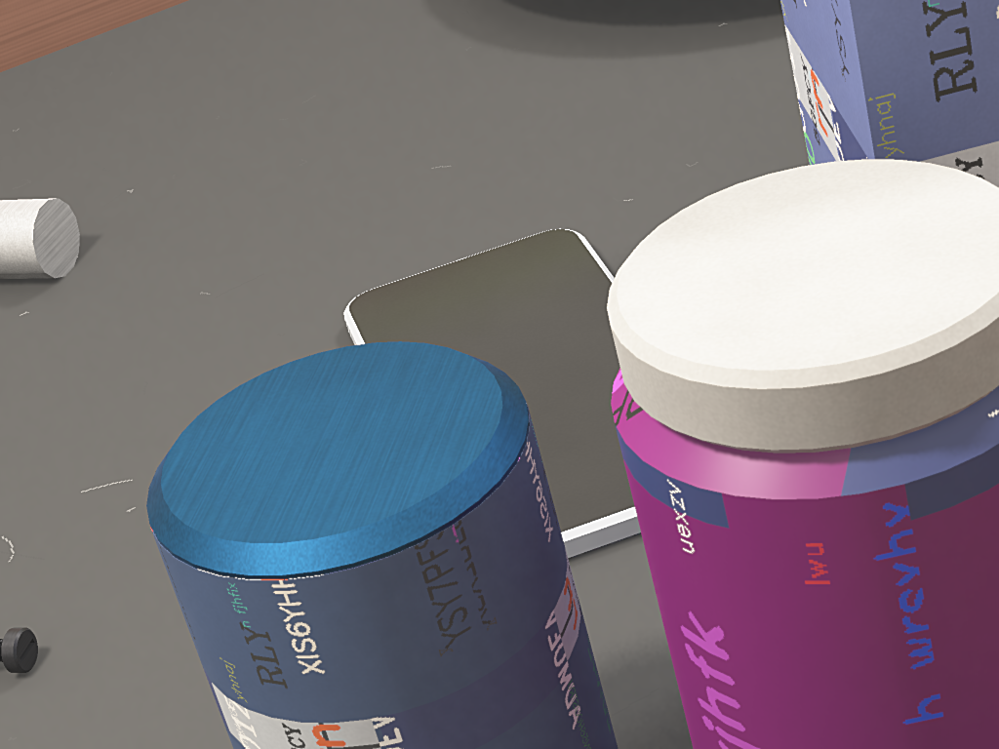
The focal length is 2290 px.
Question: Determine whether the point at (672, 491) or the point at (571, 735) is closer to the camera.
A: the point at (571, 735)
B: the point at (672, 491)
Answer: B

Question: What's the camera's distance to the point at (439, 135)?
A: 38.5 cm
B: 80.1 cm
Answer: B

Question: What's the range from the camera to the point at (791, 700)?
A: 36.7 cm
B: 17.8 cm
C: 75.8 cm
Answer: A

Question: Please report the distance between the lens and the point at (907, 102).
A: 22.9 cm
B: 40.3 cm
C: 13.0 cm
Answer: B

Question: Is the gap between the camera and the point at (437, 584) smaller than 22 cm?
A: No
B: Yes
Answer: A

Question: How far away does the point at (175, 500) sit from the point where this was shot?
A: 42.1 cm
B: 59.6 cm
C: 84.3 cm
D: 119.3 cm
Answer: A

